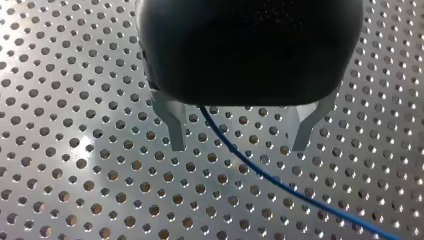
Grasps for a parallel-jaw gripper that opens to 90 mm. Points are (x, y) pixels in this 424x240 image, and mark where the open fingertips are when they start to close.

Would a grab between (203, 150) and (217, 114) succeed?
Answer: No

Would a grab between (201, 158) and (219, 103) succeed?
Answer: No

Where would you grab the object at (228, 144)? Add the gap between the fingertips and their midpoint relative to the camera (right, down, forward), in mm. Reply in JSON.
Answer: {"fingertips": [[246, 194], [273, 155]], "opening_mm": 39, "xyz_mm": [36, 36, 243]}

